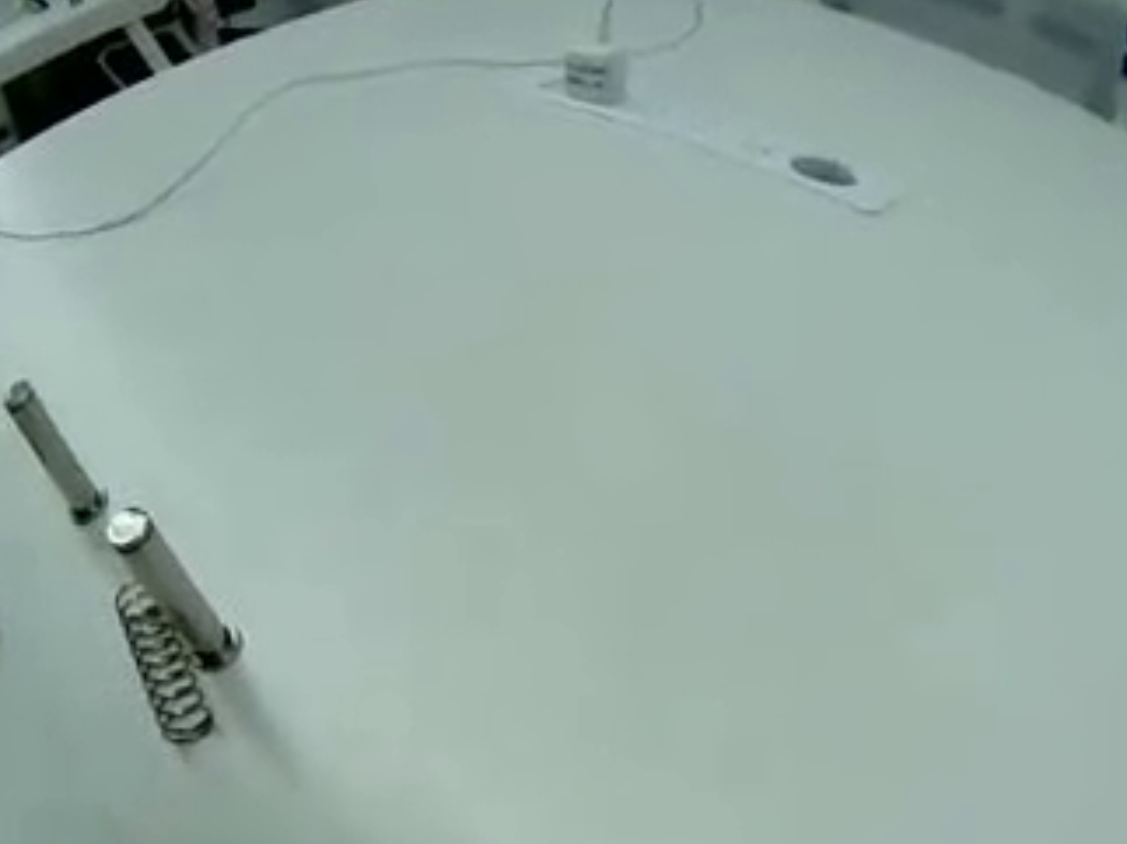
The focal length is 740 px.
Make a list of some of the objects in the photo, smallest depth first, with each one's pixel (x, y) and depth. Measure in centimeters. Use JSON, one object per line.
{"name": "metal coil spring", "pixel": [169, 677], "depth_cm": 18.6}
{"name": "white power strip", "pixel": [827, 173], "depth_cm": 38.3}
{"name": "white plug adapter", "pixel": [596, 71], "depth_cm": 41.3}

